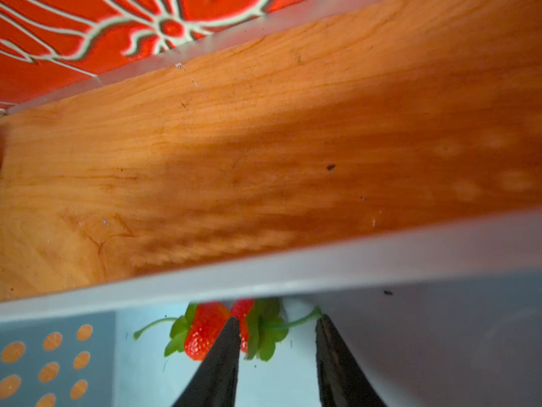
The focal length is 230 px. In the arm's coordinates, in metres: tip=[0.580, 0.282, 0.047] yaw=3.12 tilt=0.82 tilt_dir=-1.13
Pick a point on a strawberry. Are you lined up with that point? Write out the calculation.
Strawberry: pixel (248, 303)
Going straight down, the gripper lands at: (299, 319)
Gap right in the image ≈ -0.024 m
Gap up in the image ≈ 0.006 m
Image right, in the arm's axes = (cos(yaw), sin(yaw)) = (cos(3.12), sin(3.12)) = (-1.000, 0.022)
Image up, in the arm's axes = (-sin(yaw), cos(yaw)) = (-0.022, -1.000)
Move = gap right × image right + gap up × image up = -0.024 × (-1.000, 0.022) + 0.006 × (-0.022, -1.000) = (0.024, -0.007) m
New position = tip + move = (0.580, 0.282) + (0.024, -0.007) = (0.604, 0.275) m
Length of the move = √(0.024² + (-0.007)²) = 0.025 m
Lined up (within 0.02 m)? 0.025 ≥ 0.02, so no
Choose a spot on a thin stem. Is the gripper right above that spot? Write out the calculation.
Thin stem: pixel (165, 320)
Going straight down, the gripper lands at: (299, 319)
Gap right in the image ≈ -0.096 m
Gap up in the image ≈ -0.009 m
Image right, in the arm's axes = (cos(yaw), sin(yaw)) = (cos(3.12), sin(3.12)) = (-1.000, 0.022)
Image up, in the arm's axes = (-sin(yaw), cos(yaw)) = (-0.022, -1.000)
Move = gap right × image right + gap up × image up = -0.096 × (-1.000, 0.022) + (-0.009) × (-0.022, -1.000) = (0.096, 0.007) m
New position = tip + move = (0.580, 0.282) + (0.096, 0.007) = (0.676, 0.289) m
Length of the move = √(0.096² + 0.007²) = 0.096 m
Lined up (within 0.02 m)? 0.096 ≥ 0.02, so no
